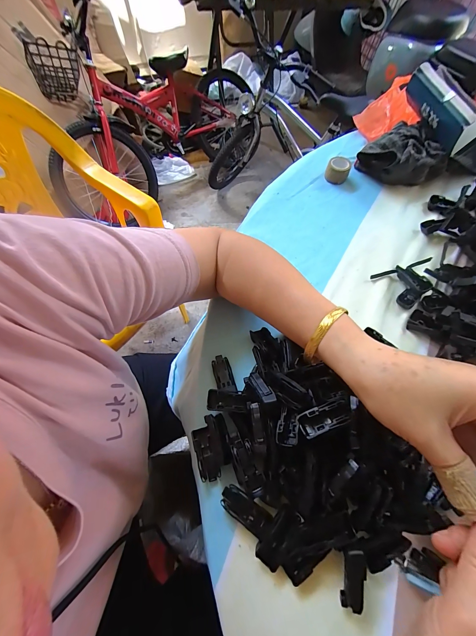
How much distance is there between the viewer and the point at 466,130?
374 mm

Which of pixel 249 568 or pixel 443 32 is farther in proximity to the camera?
pixel 443 32

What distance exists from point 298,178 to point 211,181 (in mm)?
1322

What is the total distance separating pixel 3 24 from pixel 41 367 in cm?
184.8

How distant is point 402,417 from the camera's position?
0.161 meters

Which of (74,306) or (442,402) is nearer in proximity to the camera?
(442,402)

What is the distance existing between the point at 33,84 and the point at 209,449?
188.5 centimetres

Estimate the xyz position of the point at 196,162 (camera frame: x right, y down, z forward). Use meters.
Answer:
(-0.299, -1.112, 1.826)

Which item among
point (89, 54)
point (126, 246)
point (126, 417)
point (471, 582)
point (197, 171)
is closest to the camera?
point (471, 582)

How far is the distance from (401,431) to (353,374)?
4.1cm

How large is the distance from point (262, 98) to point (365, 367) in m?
1.504

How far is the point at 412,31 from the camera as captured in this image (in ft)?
4.645

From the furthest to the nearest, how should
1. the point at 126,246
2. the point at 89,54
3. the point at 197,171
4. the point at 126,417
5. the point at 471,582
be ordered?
1. the point at 197,171
2. the point at 89,54
3. the point at 126,417
4. the point at 126,246
5. the point at 471,582

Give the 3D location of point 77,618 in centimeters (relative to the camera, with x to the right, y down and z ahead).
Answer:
(-12.7, 23.7, 20.4)

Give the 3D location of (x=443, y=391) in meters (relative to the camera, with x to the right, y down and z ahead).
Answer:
(0.120, 0.042, 0.155)

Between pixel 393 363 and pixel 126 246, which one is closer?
pixel 393 363

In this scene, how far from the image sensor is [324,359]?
204 mm

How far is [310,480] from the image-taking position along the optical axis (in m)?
0.212

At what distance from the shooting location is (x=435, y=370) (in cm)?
16.1

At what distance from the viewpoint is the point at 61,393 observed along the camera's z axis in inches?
7.16

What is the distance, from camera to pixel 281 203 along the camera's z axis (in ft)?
1.387

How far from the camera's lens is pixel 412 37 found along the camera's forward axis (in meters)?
1.449

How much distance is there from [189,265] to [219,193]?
164.9 centimetres
